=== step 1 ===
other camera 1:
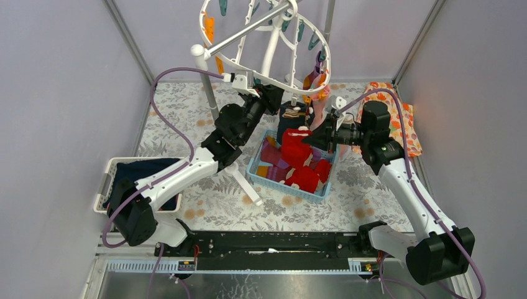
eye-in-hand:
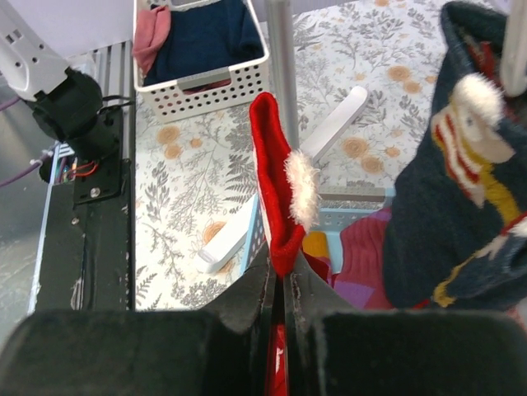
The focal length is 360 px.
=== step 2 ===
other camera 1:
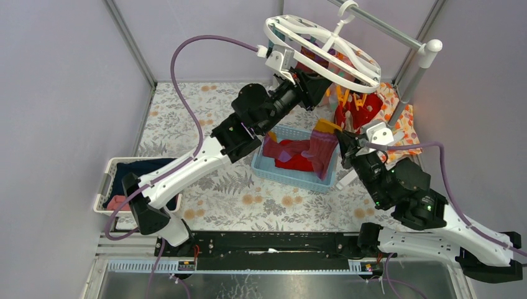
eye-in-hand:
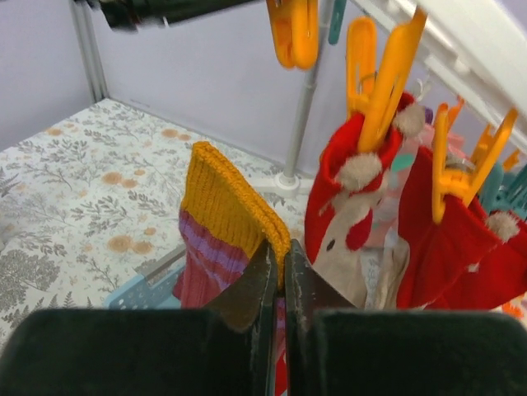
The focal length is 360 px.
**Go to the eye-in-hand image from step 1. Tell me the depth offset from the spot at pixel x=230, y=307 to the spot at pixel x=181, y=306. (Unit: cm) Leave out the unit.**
35.8

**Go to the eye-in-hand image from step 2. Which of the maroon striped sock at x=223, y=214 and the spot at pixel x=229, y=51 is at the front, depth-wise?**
maroon striped sock at x=223, y=214

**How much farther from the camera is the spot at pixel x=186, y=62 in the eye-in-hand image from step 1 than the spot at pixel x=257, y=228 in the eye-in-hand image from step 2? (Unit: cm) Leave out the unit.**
44.9

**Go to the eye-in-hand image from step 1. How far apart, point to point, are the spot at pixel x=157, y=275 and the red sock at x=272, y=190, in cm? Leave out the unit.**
39.3

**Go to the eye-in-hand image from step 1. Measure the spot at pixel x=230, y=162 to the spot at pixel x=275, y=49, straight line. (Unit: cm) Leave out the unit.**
23.4

